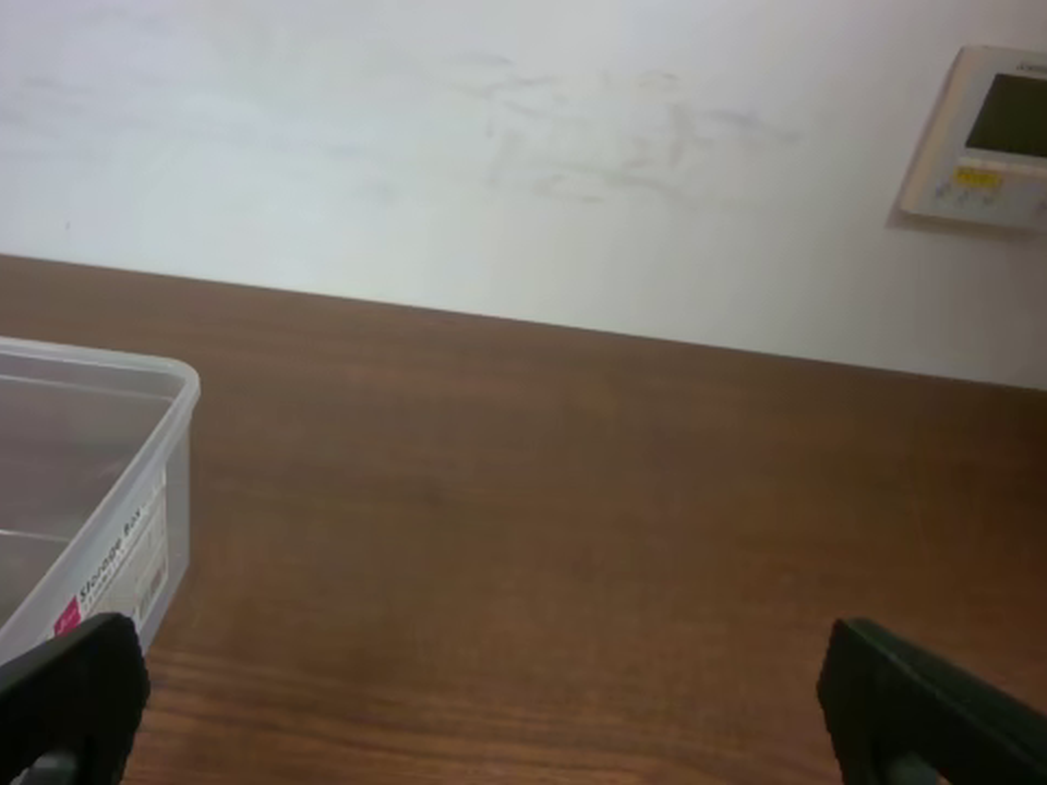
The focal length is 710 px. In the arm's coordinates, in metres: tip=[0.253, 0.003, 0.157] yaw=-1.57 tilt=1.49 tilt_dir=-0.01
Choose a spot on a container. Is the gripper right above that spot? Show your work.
Container: at (9, 435)
Going straight down, the gripper lands: below the image
Error right in the image ~ -0.190 m
Error up in the image ~ 0.187 m
Image right, in the arm's axes = (cos(yaw), sin(yaw)) = (cos(-1.57), sin(-1.57)) = (0.001, -1.000)
Image up, in the arm's axes = (-sin(yaw), cos(yaw)) = (1.000, 0.001)
Move = error right * image right + error up * image up = -0.190 * (0.001, -1.000) + 0.187 * (1.000, 0.001) = (0.187, 0.190) m
Goal = tip + move = (0.253, 0.003) + (0.187, 0.190) = (0.440, 0.193) m
Distance to move = sqrt(0.187**2 + 0.190**2) = 0.267 m
Lined up (within 0.02 m)? 0.267 >= 0.02, so no
